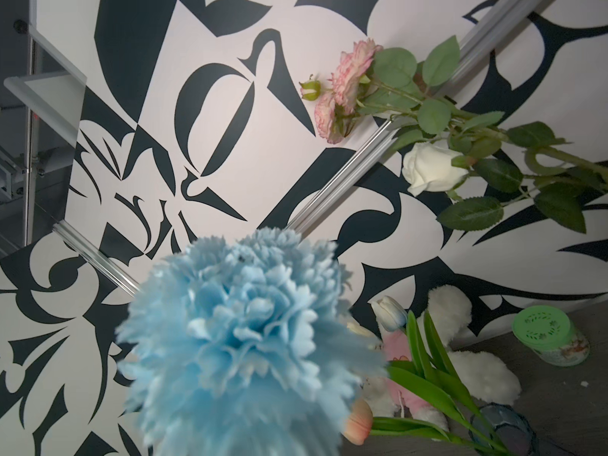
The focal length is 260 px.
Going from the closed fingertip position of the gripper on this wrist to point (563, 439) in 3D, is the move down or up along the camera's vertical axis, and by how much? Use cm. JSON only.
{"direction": "down", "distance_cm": 20.5}

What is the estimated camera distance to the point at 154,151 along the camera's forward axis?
0.537 meters

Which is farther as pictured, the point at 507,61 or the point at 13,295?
the point at 13,295

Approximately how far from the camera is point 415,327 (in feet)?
1.114

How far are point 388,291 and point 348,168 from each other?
28.3cm

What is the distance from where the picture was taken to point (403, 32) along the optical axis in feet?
1.215

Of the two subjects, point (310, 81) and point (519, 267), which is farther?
point (519, 267)

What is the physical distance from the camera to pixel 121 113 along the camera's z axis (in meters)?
0.511

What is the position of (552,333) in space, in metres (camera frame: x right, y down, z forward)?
(0.354, 0.143, 0.421)

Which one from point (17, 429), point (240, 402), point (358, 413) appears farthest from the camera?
point (17, 429)

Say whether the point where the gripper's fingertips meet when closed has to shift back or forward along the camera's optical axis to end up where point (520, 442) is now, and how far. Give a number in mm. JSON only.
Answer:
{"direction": "forward", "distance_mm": 197}

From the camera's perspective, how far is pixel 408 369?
0.317 m

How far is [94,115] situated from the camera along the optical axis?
0.528 m

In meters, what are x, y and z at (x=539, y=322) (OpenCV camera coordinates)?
(0.355, 0.135, 0.444)

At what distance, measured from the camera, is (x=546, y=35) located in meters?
0.350

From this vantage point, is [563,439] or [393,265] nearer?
[563,439]

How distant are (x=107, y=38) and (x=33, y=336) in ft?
2.203

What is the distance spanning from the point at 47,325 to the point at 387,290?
851 millimetres

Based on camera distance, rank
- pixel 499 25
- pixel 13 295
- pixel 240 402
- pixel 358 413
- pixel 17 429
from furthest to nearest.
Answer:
pixel 13 295, pixel 17 429, pixel 499 25, pixel 358 413, pixel 240 402

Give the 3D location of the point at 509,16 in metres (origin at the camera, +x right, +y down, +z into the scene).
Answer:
(0.237, -0.231, 0.337)

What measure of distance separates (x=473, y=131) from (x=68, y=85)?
1042mm

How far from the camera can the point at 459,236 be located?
0.490m

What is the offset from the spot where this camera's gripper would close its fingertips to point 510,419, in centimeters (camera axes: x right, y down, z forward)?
(23.1, 14.1, 21.2)

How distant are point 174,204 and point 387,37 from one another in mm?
524

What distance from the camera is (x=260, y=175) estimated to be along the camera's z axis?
517mm

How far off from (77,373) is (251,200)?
61.0 centimetres

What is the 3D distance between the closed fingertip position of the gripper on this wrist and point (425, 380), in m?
0.282
